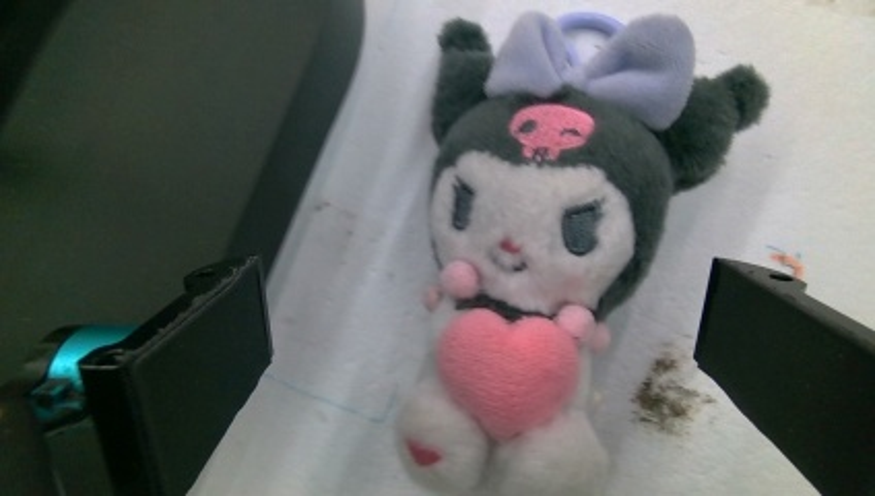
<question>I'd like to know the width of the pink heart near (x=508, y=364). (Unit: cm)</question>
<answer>Close to 2.7 cm.</answer>
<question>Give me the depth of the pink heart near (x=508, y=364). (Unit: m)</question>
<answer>Roughly 0.090 m from the viewpoint.</answer>
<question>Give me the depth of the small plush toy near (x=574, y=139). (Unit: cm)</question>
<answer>Somewhere near 9.8 cm.</answer>
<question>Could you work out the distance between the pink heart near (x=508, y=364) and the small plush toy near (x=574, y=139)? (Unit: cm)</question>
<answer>It comes to 5.0 cm.</answer>
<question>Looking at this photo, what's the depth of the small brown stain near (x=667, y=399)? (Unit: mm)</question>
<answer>134 mm from the camera.</answer>
